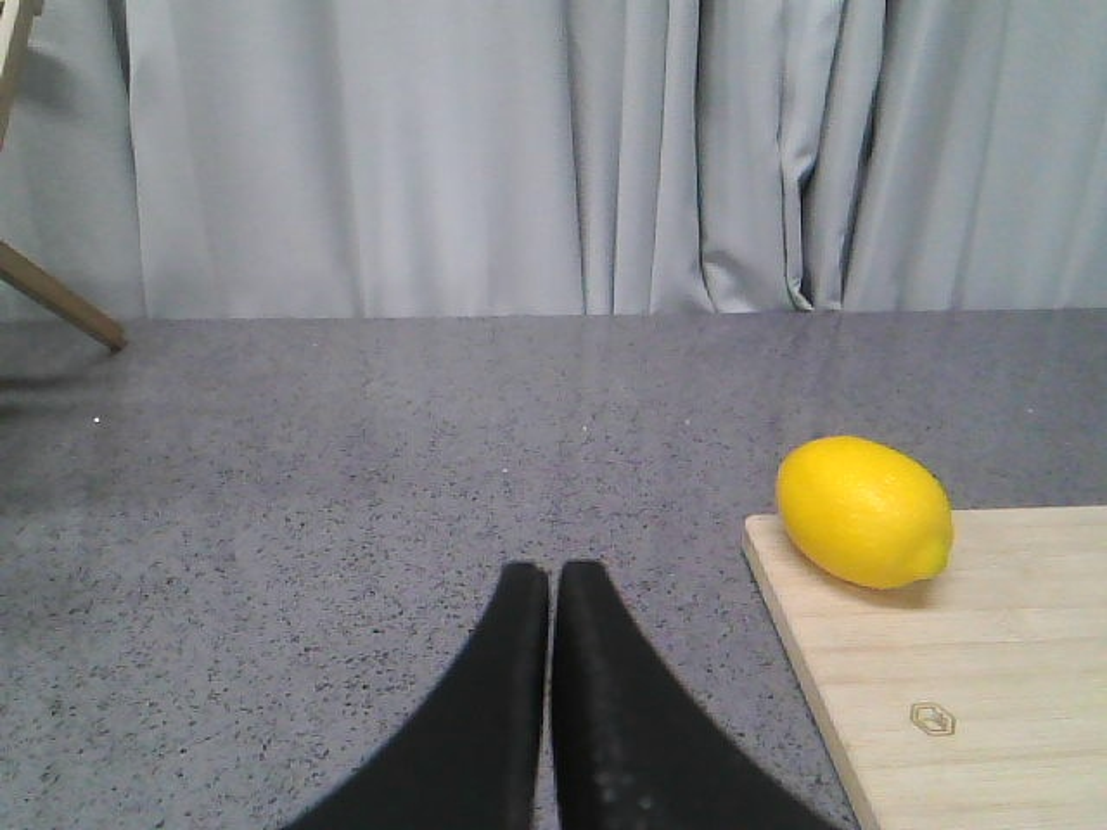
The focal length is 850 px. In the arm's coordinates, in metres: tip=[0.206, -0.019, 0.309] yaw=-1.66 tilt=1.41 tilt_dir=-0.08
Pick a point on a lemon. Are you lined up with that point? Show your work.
Lemon: at (863, 510)
Where the gripper would land if lowered vertically: below the picture
Offset right in the picture ≈ 0.141 m
Offset up in the picture ≈ 0.223 m
Picture right, in the arm's axes = (cos(yaw), sin(yaw)) = (cos(-1.66), sin(-1.66)) = (-0.089, -0.996)
Picture up, in the arm's axes = (-sin(yaw), cos(yaw)) = (0.996, -0.089)
Move = offset right · picture right + offset up · picture up = 0.141 · (-0.089, -0.996) + 0.223 · (0.996, -0.089) = (0.210, -0.160) m
Target = tip + move = (0.206, -0.019) + (0.210, -0.160) = (0.416, -0.179) m
Distance to move = √(0.210² + (-0.160)²) = 0.264 m
Lined up (within 0.02 m)? 0.264 ≥ 0.02, so no
